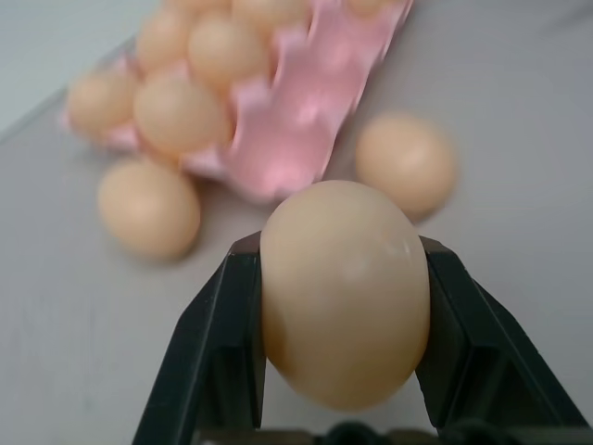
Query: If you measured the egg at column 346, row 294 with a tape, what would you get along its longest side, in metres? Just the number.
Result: 0.050
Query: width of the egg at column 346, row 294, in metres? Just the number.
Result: 0.034
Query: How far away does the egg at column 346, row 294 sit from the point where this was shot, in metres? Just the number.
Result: 0.070
